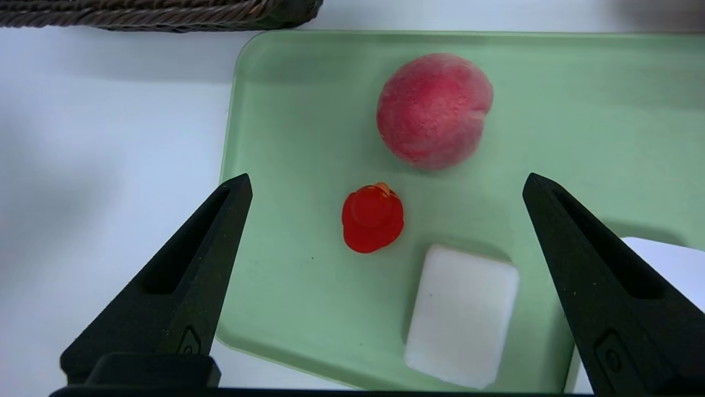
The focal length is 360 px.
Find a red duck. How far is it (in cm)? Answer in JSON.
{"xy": [373, 217], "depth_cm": 24.1}
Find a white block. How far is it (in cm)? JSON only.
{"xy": [462, 314], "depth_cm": 23.1}
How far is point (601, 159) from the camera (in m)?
0.238
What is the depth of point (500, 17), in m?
0.263
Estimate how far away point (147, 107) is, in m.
0.359
